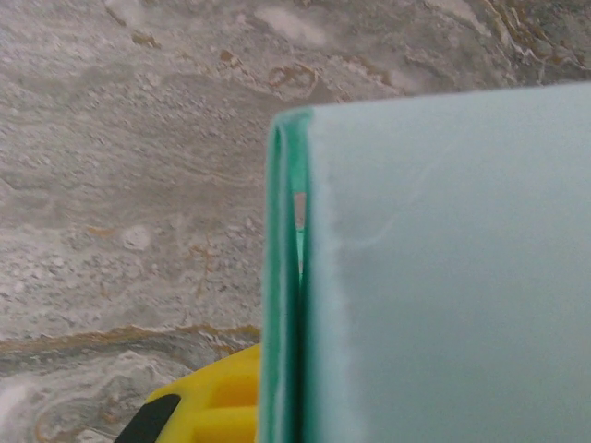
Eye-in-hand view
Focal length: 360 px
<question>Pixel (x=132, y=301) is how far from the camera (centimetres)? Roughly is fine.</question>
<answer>Approximately 14 centimetres.</answer>
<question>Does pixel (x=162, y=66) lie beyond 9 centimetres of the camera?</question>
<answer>yes</answer>
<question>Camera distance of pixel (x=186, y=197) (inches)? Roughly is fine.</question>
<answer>I'd say 6 inches.</answer>
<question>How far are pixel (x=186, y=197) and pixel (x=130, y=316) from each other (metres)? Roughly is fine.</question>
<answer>It comes to 0.05 metres.</answer>
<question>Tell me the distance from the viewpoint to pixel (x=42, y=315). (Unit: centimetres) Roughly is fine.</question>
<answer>Looks like 14 centimetres.</answer>
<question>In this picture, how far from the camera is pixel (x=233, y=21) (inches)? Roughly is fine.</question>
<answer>The camera is 6 inches from pixel (x=233, y=21).</answer>
